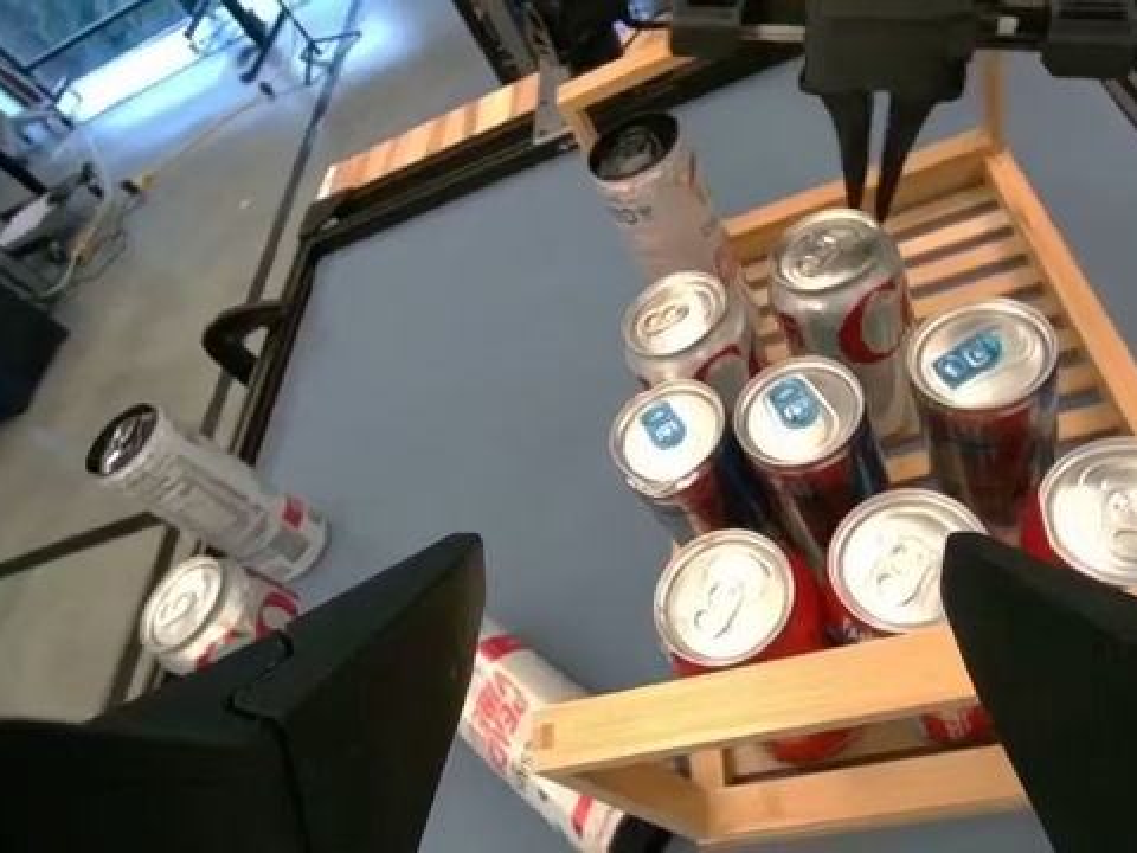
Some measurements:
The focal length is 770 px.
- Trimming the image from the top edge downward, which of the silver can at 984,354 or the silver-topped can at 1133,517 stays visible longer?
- The silver-topped can
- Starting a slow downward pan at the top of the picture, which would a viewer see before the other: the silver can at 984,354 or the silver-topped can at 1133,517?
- The silver can
